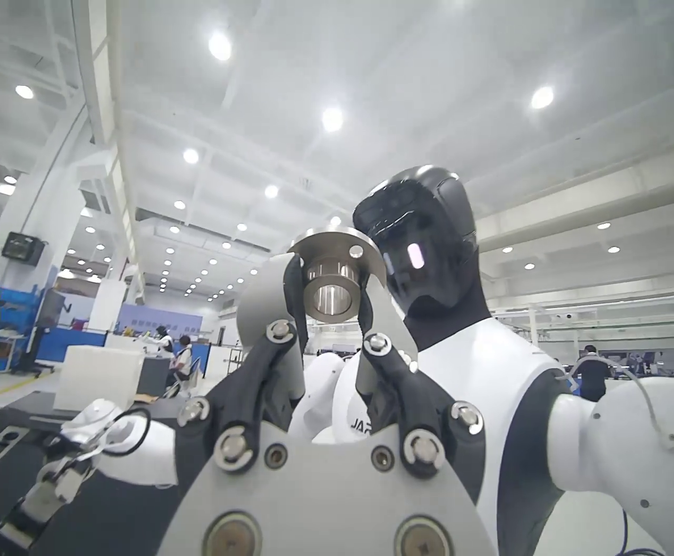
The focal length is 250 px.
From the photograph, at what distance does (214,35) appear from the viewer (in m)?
2.712

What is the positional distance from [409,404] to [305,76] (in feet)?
12.800

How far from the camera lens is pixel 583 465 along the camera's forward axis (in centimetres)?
20.5

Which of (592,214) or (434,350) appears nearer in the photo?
(434,350)

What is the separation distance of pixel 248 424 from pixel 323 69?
382.7 cm

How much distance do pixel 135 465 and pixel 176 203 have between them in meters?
6.449

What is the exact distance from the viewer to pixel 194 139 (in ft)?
13.280

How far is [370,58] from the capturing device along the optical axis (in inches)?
106.97

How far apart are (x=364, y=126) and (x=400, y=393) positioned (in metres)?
4.063

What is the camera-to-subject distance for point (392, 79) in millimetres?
2873

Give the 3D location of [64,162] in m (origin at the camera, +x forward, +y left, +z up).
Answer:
(4.077, 4.682, 2.107)

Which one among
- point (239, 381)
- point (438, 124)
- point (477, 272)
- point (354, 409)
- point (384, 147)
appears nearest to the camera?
point (239, 381)

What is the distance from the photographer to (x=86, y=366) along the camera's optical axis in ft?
3.098

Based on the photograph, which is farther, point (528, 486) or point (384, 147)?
point (384, 147)

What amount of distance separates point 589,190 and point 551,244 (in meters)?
1.285

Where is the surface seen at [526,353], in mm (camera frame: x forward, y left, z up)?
(288, -234, -85)

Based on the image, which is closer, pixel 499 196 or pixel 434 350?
pixel 434 350

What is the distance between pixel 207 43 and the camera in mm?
2803

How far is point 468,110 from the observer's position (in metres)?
3.012

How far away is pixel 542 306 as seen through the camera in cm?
531.9

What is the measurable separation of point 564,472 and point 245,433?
323 mm

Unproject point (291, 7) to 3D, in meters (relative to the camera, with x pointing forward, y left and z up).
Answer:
(2.390, 0.383, 2.812)

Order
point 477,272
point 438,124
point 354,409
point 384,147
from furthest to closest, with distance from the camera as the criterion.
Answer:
point 384,147
point 438,124
point 477,272
point 354,409
